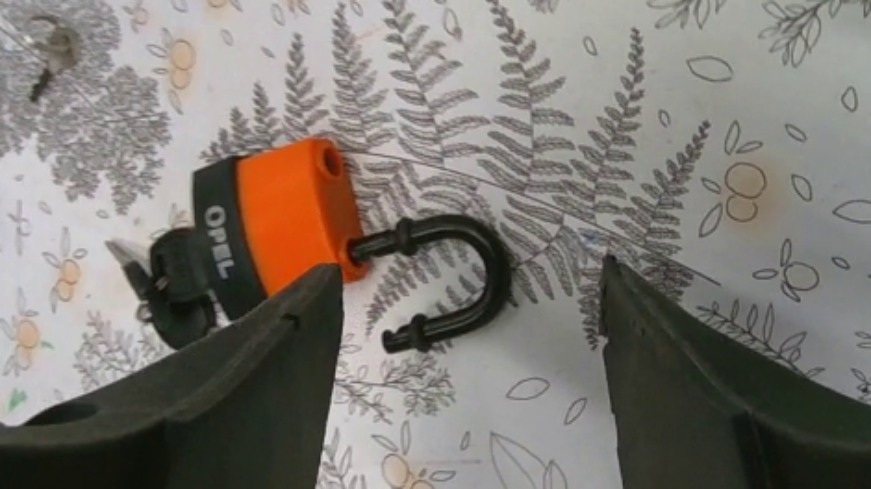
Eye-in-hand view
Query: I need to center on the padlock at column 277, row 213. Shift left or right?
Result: left
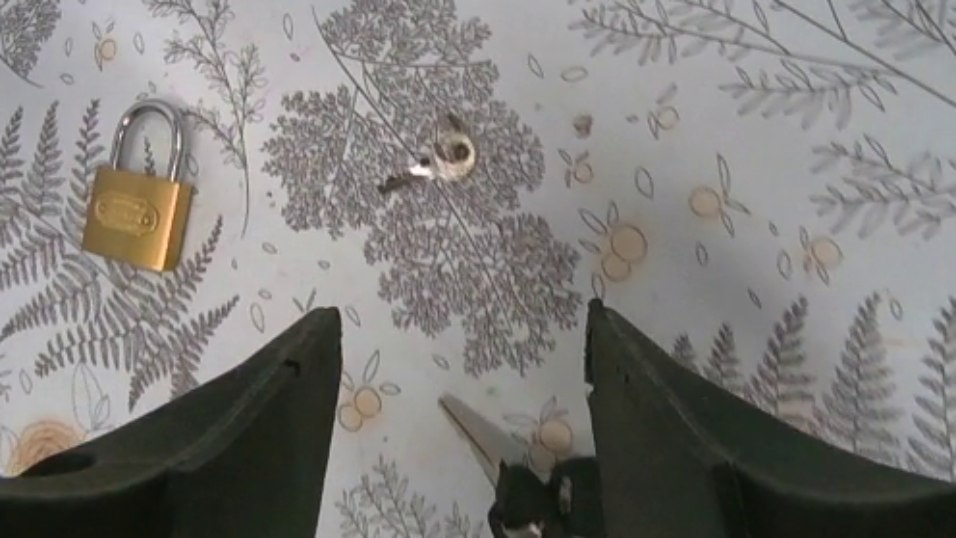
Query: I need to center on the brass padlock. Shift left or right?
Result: left
